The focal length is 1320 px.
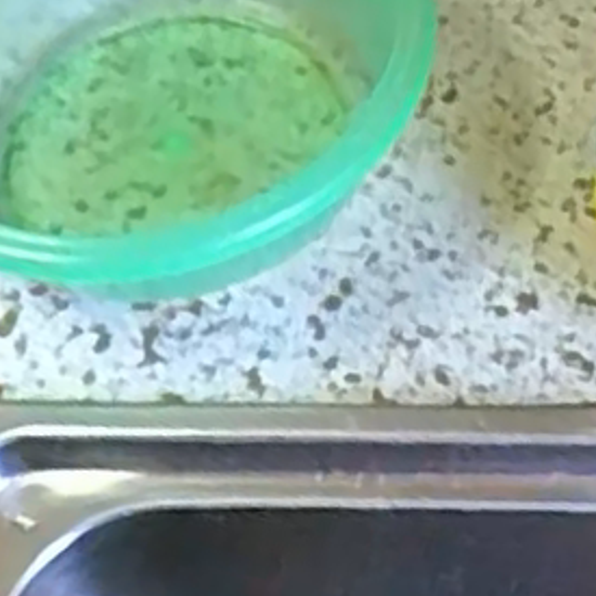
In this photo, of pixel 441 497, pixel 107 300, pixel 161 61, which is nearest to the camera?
pixel 441 497

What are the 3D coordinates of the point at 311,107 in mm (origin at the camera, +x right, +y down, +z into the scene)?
(6, -84, 581)

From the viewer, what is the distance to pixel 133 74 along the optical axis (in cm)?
60.9

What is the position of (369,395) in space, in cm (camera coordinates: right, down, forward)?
(2.7, 3.7, 50.6)

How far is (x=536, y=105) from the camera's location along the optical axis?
1.869ft

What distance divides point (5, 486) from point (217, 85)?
0.664 ft

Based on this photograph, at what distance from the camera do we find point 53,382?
52.9 centimetres

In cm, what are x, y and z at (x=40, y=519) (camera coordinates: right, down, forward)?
(-9.4, 8.1, 50.5)

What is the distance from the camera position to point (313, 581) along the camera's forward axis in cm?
63.0

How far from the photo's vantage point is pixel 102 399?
1.714ft

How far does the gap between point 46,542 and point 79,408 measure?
0.051 metres

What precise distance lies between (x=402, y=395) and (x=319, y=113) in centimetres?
14.2

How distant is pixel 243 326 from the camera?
1.720ft

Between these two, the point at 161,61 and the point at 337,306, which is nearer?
the point at 337,306

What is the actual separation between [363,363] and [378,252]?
0.051 metres

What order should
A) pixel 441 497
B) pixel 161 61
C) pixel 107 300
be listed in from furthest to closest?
pixel 161 61
pixel 107 300
pixel 441 497

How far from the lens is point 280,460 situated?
0.496m

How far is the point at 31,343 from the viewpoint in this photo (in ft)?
1.762

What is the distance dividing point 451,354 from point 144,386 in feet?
0.392

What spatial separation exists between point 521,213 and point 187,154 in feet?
0.482

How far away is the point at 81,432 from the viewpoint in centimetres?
50.8

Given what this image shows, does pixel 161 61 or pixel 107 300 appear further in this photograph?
pixel 161 61
